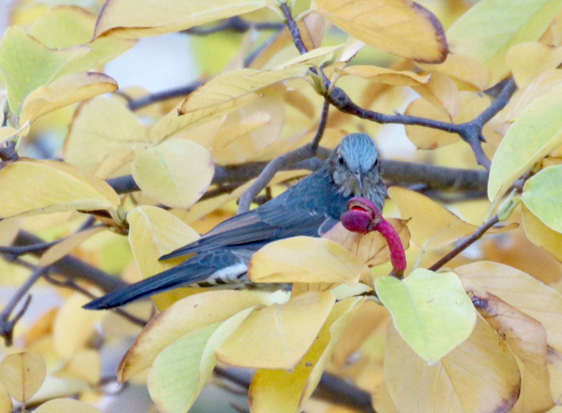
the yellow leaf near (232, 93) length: 12.5cm
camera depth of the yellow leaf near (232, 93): 56.3cm
